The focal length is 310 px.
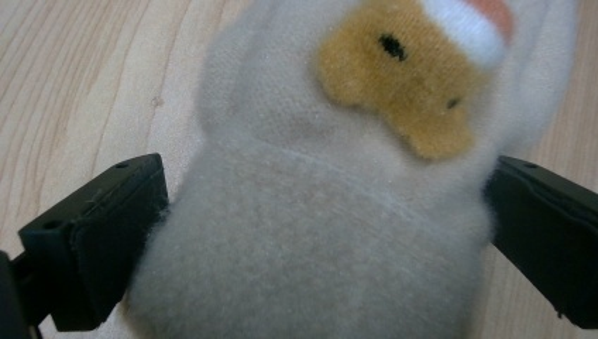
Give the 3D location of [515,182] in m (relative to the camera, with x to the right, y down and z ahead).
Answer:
(0.050, 0.003, 0.070)

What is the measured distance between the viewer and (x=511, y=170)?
7.3 cm

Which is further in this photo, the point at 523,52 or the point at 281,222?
the point at 523,52

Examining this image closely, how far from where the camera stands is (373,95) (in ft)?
0.226

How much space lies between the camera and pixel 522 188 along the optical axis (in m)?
0.068

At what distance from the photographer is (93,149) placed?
0.105 m

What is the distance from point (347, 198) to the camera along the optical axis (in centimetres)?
6.5

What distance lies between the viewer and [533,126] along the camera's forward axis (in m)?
0.106

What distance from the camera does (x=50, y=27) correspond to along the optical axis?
11.6 centimetres

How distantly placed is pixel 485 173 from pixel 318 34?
0.054 meters

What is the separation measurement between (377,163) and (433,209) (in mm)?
17

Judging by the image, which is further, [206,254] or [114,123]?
[114,123]

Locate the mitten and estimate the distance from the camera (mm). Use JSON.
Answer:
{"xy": [332, 191], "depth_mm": 65}

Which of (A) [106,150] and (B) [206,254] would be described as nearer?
(B) [206,254]

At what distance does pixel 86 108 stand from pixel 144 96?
21mm

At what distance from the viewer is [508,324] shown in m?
0.093

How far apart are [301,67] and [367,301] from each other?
53 millimetres

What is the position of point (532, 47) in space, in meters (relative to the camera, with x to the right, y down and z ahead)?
(0.074, -0.039, 0.096)
